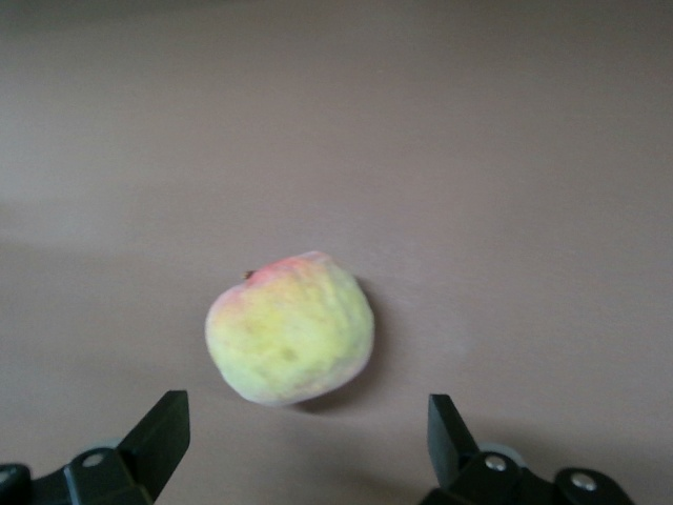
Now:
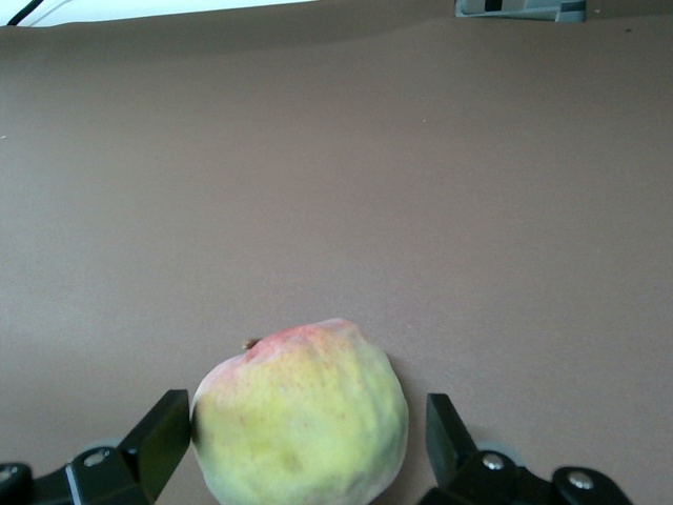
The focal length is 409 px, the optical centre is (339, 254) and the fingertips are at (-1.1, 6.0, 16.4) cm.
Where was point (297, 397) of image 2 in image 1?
[288, 309]
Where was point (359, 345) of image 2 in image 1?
[332, 270]
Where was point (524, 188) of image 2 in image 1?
[465, 131]
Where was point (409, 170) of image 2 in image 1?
[368, 118]
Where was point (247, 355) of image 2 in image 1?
[247, 283]
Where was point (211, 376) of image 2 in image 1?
[220, 300]
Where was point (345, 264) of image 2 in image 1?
[317, 205]
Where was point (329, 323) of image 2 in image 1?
[309, 255]
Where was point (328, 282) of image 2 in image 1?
[304, 222]
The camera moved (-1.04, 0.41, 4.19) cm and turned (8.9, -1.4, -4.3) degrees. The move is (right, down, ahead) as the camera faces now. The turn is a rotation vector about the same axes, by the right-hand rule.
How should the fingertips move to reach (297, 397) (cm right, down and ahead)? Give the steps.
Same point in image 1: (288, 309)
Lens distortion: small
With the camera's turn undone = (288, 309) rotated by (-8.9, 1.4, 4.3) degrees = (290, 371)
Disparity in y = 371 − 397 = -26 px
Pixels from centre = 371 − 254 = 117 px
Depth = (focal length × move down − pixels from centre × move ahead) / disparity = (409 × 0.41 − 117 × 4.19) / (-26) = (167.69 − 490.23) / (-26) = -322.54 / (-26) = 12.4 cm
Right of the camera = (x − centre x) × depth / focal length = (297 − 339) × 12.4 / 409 = -1.3 cm
Down from the camera = (y − centre y) × depth / focal length = (397 − 254) × 12.4 / 409 = 4.3 cm
Offset = (right, down, depth) − fingertips = (-1.3, 4.3, 12.4) − (-1.1, 6.0, 16.4) = (-0.2, -1.7, -4.0) cm
Between the fingers? no
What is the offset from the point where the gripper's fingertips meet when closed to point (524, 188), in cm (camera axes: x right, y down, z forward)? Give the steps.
Same point in image 1: (465, 131)
Lens distortion: small
With the camera's turn undone = (465, 131) rotated by (-8.9, 1.4, 4.3) degrees = (478, 207)
Disparity in x = 478 − 524 = -46 px
Pixels from centre = 478 − 339 = 139 px
Depth = (focal length × move right − pixels from centre × move ahead) / disparity = (409 × (-1.04) − 139 × 4.19) / (-46) = (-425.36 − 582.41) / (-46) = -1007.77 / (-46) = 21.9 cm
Right of the camera = (x − centre x) × depth / focal length = (524 − 339) × 21.9 / 409 = 9.9 cm
Down from the camera = (y − centre y) × depth / focal length = (188 − 254) × 21.9 / 409 = -3.5 cm
Offset = (right, down, depth) − fingertips = (9.9, -3.5, 21.9) − (-1.1, 6.0, 16.4) = (11.0, -9.5, 5.5) cm
Between the fingers? no
